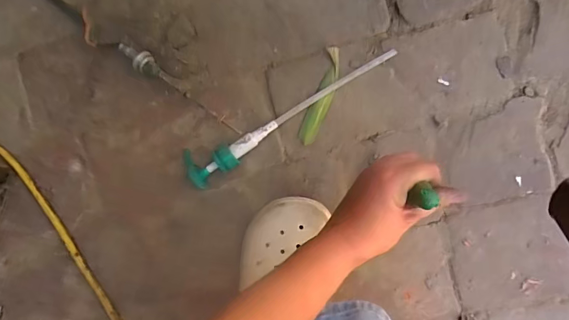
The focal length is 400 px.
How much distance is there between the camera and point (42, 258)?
0.514 m

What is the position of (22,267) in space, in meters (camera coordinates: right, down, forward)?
(-0.342, 0.140, 0.519)

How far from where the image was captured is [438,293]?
471 millimetres

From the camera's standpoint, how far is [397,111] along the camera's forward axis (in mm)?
479

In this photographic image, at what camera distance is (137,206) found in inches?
19.88

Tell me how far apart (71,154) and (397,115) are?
41.3 cm

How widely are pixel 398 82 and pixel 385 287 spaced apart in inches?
9.74

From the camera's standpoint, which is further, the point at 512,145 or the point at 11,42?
the point at 11,42

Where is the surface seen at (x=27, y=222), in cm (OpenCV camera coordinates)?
(-33.0, 8.1, 51.0)

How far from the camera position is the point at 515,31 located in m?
0.469

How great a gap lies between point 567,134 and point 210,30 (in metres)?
0.442

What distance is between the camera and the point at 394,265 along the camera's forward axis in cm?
47.2

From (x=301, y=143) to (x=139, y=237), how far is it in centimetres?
24.0

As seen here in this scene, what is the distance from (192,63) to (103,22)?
116 millimetres

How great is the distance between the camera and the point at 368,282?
47.7cm

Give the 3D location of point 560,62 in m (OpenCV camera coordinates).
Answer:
(0.322, -0.114, 0.464)

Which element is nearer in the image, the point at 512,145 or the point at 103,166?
the point at 512,145

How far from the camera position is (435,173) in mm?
354

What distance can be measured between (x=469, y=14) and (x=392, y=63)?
0.106 meters

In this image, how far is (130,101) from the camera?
1.654 feet
